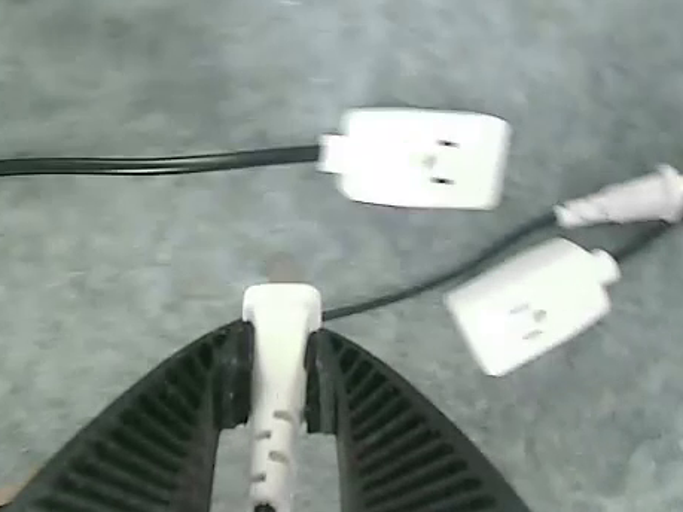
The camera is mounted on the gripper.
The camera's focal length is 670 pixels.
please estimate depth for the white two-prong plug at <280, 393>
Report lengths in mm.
It's 119 millimeters away.
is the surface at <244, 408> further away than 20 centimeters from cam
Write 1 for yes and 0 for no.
0
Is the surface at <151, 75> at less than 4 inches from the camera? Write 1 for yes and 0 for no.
0
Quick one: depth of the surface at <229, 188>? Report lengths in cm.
Looks like 23.1 centimeters.
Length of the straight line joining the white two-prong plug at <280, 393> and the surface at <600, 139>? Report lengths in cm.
Somewhere around 17.1 centimeters.
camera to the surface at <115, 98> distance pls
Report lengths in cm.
Around 21.7 centimeters.
